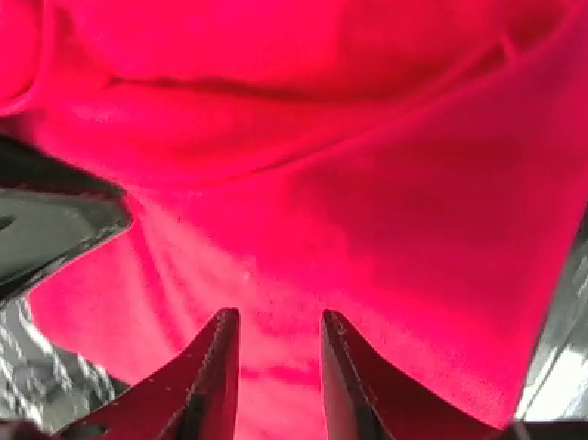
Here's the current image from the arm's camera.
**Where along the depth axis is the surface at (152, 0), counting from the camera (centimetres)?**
14.3 cm.

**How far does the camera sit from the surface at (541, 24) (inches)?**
4.3 in.

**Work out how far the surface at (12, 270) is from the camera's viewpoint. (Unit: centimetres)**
18.3 cm.

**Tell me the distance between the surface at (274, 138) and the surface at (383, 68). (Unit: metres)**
0.033 m.

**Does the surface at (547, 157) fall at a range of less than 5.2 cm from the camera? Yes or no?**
No.

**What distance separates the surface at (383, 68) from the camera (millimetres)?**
130 mm.

